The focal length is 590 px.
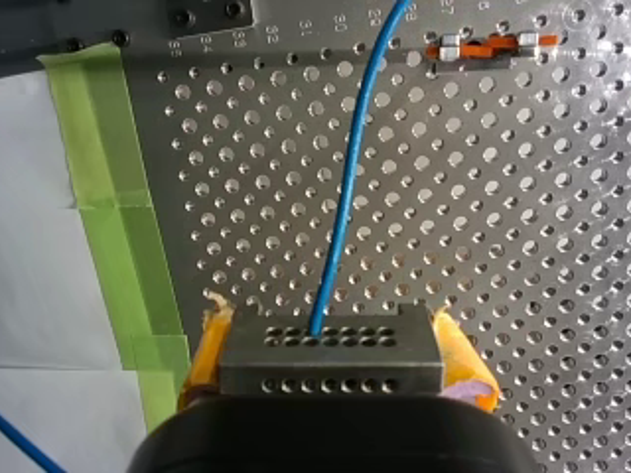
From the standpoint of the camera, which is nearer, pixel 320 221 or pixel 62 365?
pixel 320 221

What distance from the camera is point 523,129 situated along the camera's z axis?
347 millimetres

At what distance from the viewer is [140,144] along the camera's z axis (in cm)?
37.8

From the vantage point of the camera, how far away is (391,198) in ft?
1.220

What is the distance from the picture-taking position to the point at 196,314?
40.6cm

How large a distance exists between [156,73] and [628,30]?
270 millimetres

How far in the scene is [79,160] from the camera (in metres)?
0.387

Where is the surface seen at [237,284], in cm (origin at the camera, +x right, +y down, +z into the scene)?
(-5.2, 3.2, 39.7)

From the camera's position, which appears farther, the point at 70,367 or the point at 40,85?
the point at 70,367

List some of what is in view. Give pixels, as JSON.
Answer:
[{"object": "grey connector block", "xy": [334, 373]}, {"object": "blue cable", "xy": [346, 198]}]

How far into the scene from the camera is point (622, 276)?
363 mm

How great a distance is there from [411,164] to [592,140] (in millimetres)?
105

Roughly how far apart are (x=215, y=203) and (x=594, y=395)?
0.277 m

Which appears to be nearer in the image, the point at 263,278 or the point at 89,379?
the point at 263,278

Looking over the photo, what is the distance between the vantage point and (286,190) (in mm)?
374

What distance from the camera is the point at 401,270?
379 millimetres

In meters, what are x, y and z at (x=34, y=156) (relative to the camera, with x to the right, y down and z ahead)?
(-0.182, -0.052, 0.390)

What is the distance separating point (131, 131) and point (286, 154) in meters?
0.100
